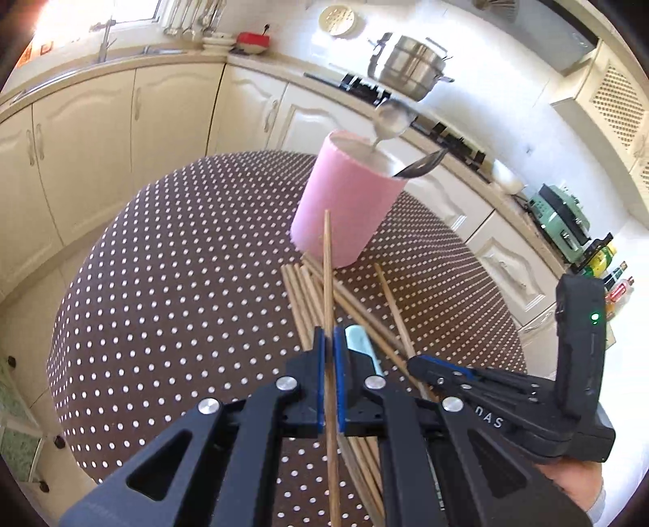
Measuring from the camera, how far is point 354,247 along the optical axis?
22.8cm

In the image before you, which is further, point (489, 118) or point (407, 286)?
point (489, 118)

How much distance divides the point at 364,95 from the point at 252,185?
2.556 feet

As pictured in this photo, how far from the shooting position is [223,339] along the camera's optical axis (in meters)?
0.156

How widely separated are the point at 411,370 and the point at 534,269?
29.23 inches

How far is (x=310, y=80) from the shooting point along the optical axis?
0.668m

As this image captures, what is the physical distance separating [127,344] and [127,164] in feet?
3.464

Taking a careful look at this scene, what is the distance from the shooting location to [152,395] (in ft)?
0.367

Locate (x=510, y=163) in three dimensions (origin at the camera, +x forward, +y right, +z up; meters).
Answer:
(0.879, 0.892, 0.522)

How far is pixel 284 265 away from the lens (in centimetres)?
21.6

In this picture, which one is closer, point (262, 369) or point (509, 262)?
point (262, 369)

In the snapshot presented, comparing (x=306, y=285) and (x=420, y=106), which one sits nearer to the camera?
(x=306, y=285)

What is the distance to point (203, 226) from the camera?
0.210 metres

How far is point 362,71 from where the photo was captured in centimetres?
101.8

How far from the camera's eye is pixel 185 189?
23.2 cm

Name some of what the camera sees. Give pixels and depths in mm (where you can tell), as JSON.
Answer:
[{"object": "pink utensil holder", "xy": [345, 203], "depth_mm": 191}, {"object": "steel pot", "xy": [410, 69], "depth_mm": 654}, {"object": "wooden chopstick", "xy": [327, 260]}]

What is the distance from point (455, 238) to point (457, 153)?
489mm

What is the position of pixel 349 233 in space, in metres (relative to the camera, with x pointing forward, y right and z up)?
(0.210, 0.019, 0.032)
